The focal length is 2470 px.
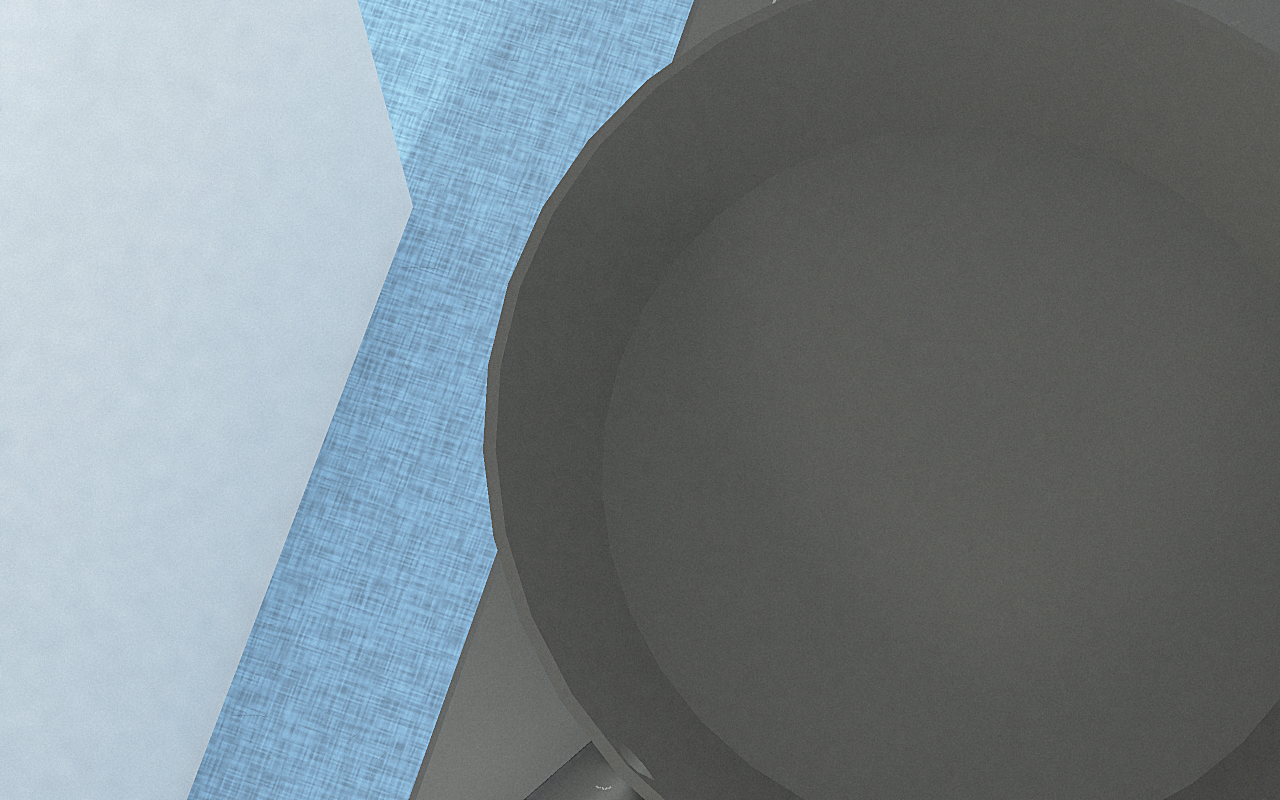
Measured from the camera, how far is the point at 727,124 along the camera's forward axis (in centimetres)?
62.4

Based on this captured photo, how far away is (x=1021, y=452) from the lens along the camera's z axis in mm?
620

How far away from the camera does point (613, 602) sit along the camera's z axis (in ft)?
1.983

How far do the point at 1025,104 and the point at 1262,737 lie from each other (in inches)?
6.74

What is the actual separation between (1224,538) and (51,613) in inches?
22.41

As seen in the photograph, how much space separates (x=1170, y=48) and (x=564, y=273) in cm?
16.2

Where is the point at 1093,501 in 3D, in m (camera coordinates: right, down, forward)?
(0.113, 0.025, 0.617)

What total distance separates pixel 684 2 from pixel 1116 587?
3.103ft

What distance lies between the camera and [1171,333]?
0.629 metres

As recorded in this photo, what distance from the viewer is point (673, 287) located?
24.93 inches

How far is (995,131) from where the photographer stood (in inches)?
25.38

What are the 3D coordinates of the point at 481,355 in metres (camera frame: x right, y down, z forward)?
(-0.093, -0.026, 1.444)

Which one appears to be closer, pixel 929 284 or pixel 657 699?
pixel 657 699

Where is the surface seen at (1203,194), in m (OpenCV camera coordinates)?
(0.145, -0.053, 0.635)

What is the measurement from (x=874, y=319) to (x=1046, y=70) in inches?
3.04

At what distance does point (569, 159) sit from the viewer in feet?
4.850

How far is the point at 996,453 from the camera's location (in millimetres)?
620

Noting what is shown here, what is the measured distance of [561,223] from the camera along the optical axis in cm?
59.9

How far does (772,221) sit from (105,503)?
0.497 m
